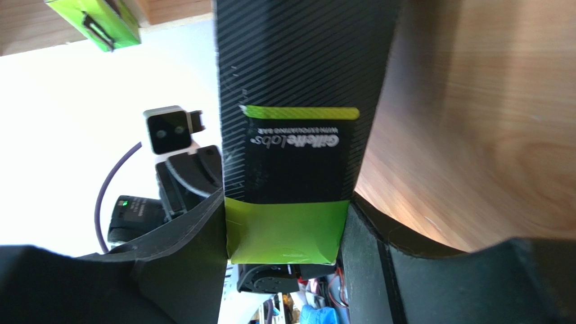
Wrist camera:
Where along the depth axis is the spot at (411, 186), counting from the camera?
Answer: It's 15.9 centimeters away.
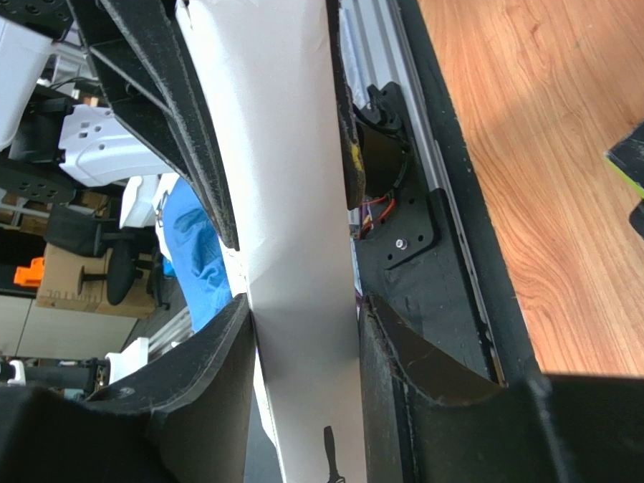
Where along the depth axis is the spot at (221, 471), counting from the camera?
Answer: It's 9.0 centimeters away.
